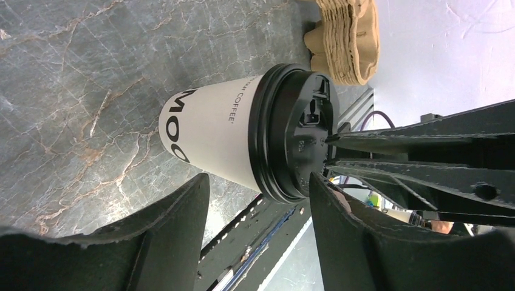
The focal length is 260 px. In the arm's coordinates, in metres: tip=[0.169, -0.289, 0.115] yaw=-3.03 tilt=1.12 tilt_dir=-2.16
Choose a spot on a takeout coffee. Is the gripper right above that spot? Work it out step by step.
Takeout coffee: pixel (212, 136)
Going straight down, the gripper lands at: (258, 179)
Error right in the picture: about -0.004 m
Error up in the picture: about 0.023 m
Picture right, in the arm's axes = (cos(yaw), sin(yaw)) = (cos(-3.03), sin(-3.03)) = (-0.994, -0.111)
Picture up, in the arm's axes = (-sin(yaw), cos(yaw)) = (0.111, -0.994)
Move = error right * picture right + error up * picture up = -0.004 * (-0.994, -0.111) + 0.023 * (0.111, -0.994) = (0.007, -0.022) m
New position = tip + move = (0.169, -0.289) + (0.007, -0.022) = (0.176, -0.311) m
Distance to move = sqrt(0.007^2 + (-0.022)^2) = 0.023 m
Lined up (within 0.02 m)? 0.023 >= 0.02, so no
